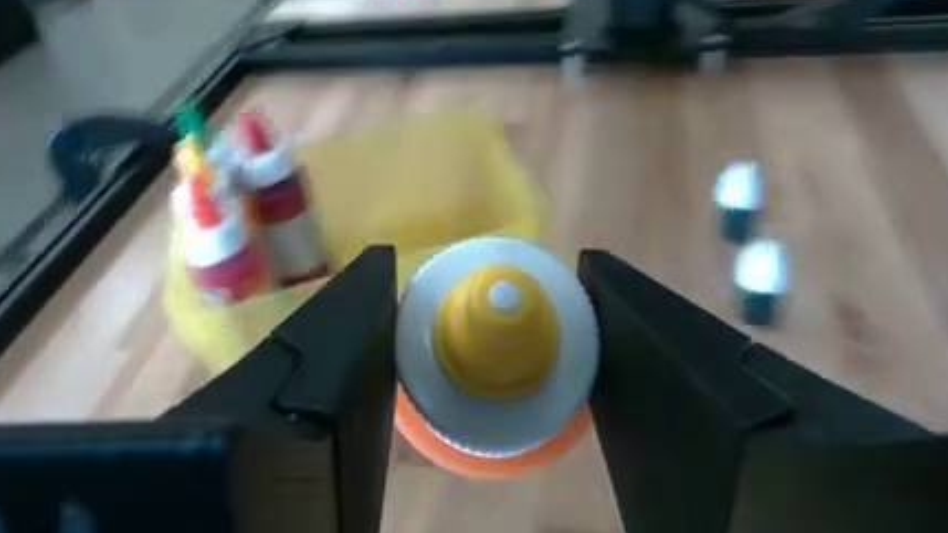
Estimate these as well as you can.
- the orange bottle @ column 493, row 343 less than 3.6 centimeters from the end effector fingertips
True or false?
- True.
